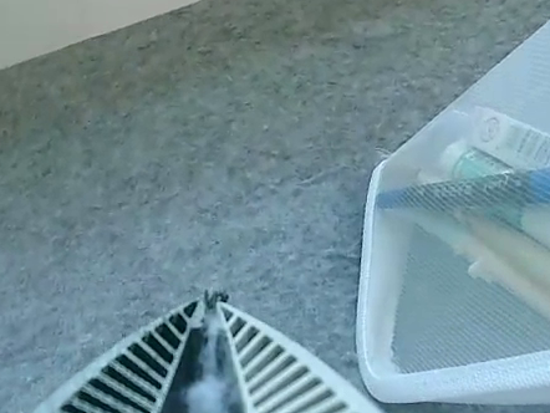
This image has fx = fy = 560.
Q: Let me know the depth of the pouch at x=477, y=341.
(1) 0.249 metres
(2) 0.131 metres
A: 1
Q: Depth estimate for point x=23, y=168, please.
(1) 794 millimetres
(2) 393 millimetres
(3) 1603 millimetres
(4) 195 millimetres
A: 2
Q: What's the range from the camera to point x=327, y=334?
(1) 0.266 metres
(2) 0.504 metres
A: 1
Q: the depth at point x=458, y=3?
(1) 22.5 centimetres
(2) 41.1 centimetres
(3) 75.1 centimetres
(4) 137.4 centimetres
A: 2
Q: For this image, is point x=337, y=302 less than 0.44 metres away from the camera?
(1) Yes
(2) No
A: 1
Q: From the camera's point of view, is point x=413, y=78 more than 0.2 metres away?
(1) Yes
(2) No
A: 1
